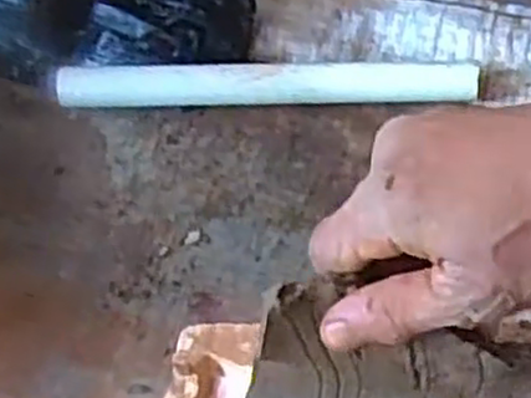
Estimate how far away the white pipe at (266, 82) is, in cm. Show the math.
Endpoints: (55, 90), (478, 82)
Real size ≈ 27.6 cm
Apparent size = √((478 − 55)² + (90 − 82)²) = 423 px
Focal length ≈ 900 px
Distance from the camera = focal length × real size ÷ apparent size = 900 × 27.6 ÷ 423 = 58.7 cm
